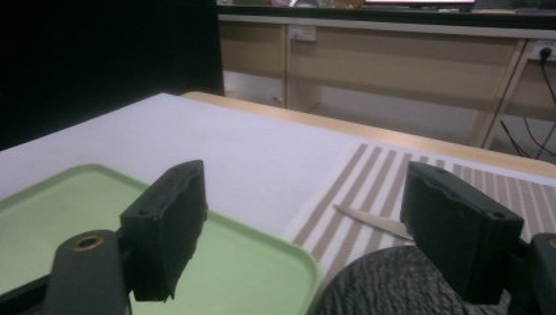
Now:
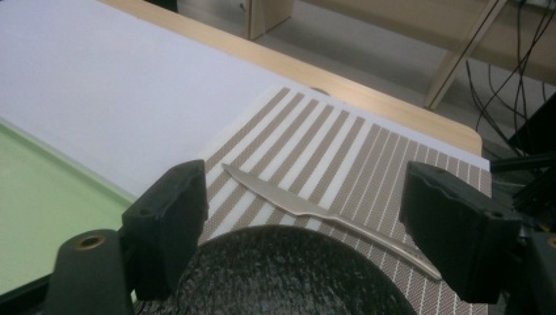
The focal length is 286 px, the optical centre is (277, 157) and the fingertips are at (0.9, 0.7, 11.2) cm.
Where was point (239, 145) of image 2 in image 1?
[341, 189]
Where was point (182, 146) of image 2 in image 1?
[294, 195]
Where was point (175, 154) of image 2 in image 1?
[289, 201]
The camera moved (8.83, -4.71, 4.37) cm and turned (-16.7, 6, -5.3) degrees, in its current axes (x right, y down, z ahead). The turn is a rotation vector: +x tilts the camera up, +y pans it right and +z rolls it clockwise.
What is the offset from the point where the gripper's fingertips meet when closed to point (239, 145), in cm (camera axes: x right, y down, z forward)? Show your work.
Same point in image 1: (341, 189)
Lens distortion: small
Corrected for the turn = (341, 189) rotated by (16.7, -6, 5.3) degrees = (311, 110)
Disparity in x = 311 − 239 = 72 px
Pixels from centre = 311 − 277 = 34 px
Depth = (focal length × move right − pixels from centre × move ahead) / disparity = (286 × 8.83 − 34 × 4.37) / 72 = (2525.38 − 148.58) / 72 = 2376.8 / 72 = 33.0 cm
Right of the camera = (x − centre x) × depth / focal length = (239 − 277) × 33.0 / 286 = -4.4 cm
Down from the camera = (y − centre y) × depth / focal length = (145 − 157) × 33.0 / 286 = -1.4 cm
Offset = (right, down, depth) − fingertips = (-4.4, -1.4, 33.0) − (0.9, 0.7, 11.2) = (-5.3, -2.1, 21.8) cm
Between the fingers? no
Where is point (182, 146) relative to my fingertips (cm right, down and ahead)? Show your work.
Same point in image 1: (294, 195)
Lens distortion: small
Corrected for the turn = (294, 195) rotated by (16.7, -6, 5.3) degrees = (264, 111)
Disparity in x = 264 − 182 = 82 px
Pixels from centre = 264 − 277 = -13 px
Depth = (focal length × move right − pixels from centre × move ahead) / disparity = (286 × 8.83 − (-13) × 4.37) / 82 = (2525.38 − (-56.81)) / 82 = 2582.19 / 82 = 31.5 cm
Right of the camera = (x − centre x) × depth / focal length = (182 − 277) × 31.5 / 286 = -10.5 cm
Down from the camera = (y − centre y) × depth / focal length = (146 − 157) × 31.5 / 286 = -1.2 cm
Offset = (right, down, depth) − fingertips = (-10.5, -1.2, 31.5) − (0.9, 0.7, 11.2) = (-11.4, -1.9, 20.3) cm
Between the fingers? no
